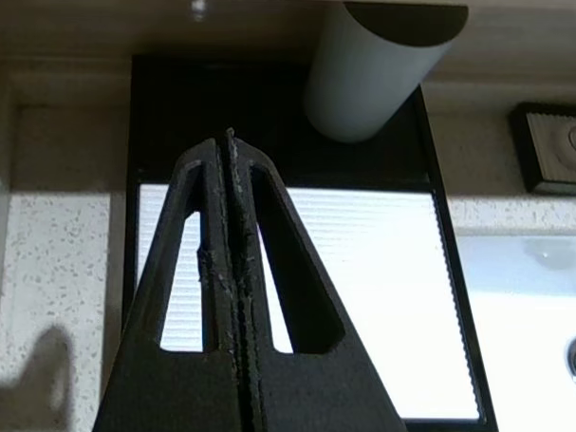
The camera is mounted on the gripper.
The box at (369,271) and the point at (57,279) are 9 inches apart.
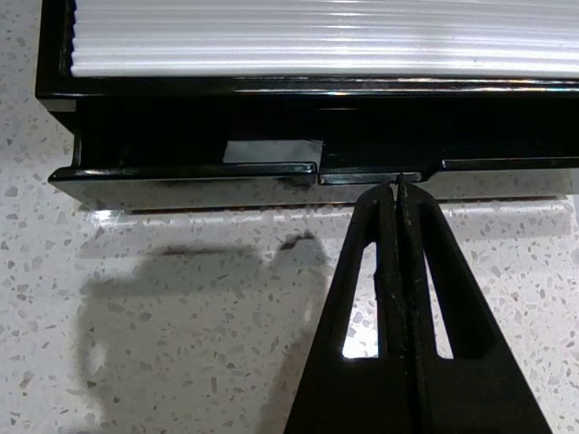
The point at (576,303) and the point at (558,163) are 3 inches apart.
